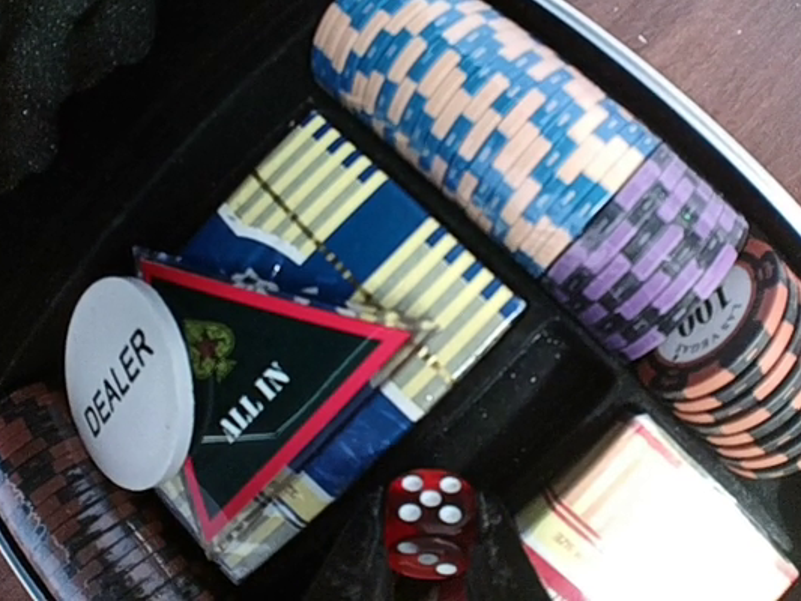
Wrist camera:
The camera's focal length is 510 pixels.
Aiming the tool tip at the white DEALER disc at pixel (128, 364) without moving forward requires 2.4 in to the left and 1.1 in up.
In the gripper's frame, the red die at pixel (432, 504) sits relative to its pointing line, up or down, at 0.3 in up.
The depth of the red die at pixel (432, 504) is 3.5 in.
